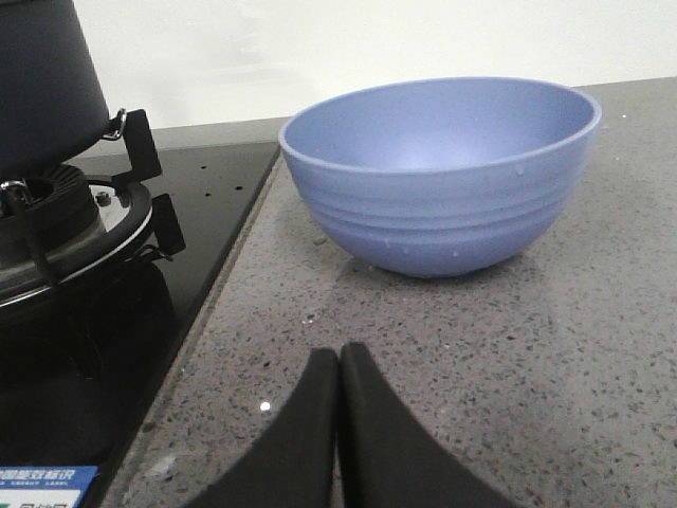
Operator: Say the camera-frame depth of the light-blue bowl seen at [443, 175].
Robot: The light-blue bowl seen at [443, 175] sits about 188 mm away.
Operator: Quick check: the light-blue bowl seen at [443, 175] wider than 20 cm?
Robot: No.
